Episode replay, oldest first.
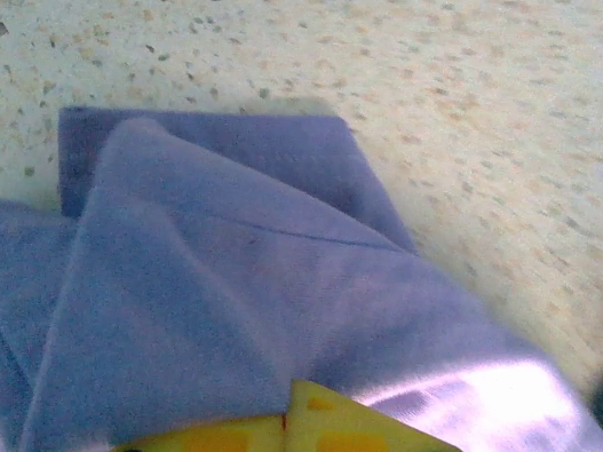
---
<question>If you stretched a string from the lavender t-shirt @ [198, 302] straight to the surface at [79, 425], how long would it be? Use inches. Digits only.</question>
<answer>1.2</answer>
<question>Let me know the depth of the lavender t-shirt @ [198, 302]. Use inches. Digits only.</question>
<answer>3.4</answer>
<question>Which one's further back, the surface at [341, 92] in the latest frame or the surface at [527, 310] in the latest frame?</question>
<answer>surface at [527, 310] in the latest frame</answer>
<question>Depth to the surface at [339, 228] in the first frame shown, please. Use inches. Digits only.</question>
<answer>4.6</answer>
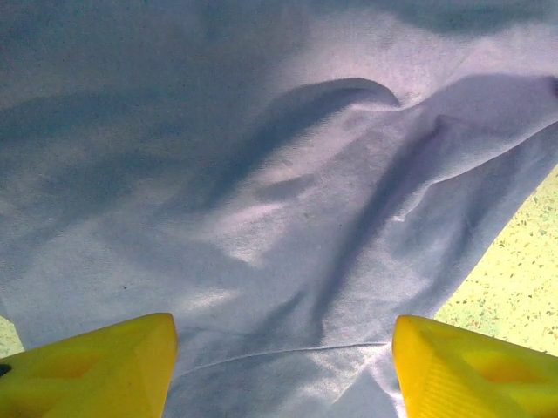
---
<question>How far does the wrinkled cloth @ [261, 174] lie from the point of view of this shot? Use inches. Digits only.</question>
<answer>6.3</answer>
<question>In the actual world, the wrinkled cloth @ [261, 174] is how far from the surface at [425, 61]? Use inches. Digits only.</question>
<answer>3.9</answer>
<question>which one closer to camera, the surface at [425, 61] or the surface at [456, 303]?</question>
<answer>surface at [425, 61]</answer>
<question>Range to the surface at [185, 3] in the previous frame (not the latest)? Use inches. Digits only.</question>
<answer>5.2</answer>
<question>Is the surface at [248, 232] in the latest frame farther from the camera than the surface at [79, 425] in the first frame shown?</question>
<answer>Yes.</answer>
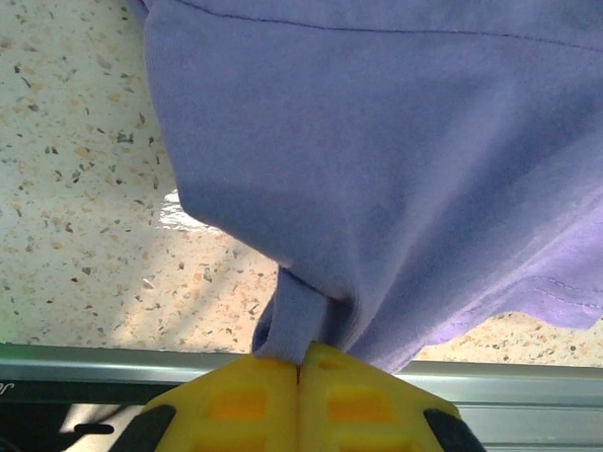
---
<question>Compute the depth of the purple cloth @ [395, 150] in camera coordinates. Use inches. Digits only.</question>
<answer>4.7</answer>
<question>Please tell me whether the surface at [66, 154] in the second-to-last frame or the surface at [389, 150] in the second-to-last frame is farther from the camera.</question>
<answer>surface at [389, 150] in the second-to-last frame</answer>
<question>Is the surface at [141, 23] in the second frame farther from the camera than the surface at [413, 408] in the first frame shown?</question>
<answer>Yes.</answer>
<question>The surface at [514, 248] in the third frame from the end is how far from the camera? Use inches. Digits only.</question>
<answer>6.5</answer>
